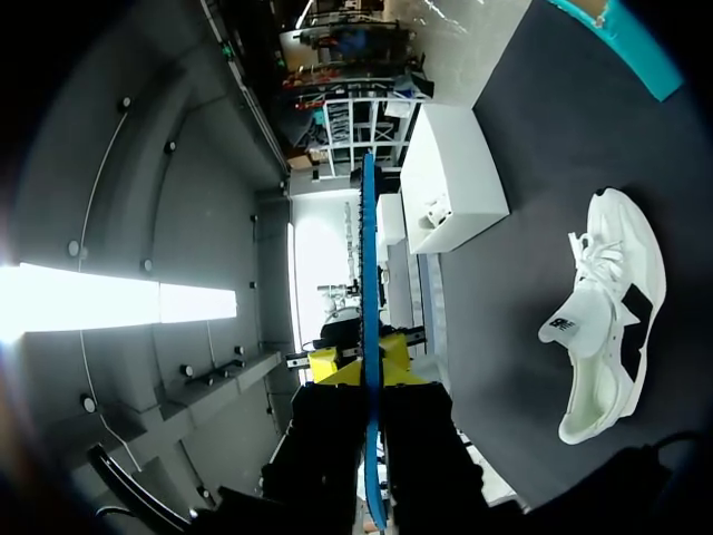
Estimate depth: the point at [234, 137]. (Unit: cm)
About 286 centimeters.
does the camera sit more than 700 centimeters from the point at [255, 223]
No.
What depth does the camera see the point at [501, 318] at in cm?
About 48 centimeters.
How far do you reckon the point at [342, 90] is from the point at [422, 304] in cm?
About 284 centimeters.
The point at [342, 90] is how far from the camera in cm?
About 233 centimeters.
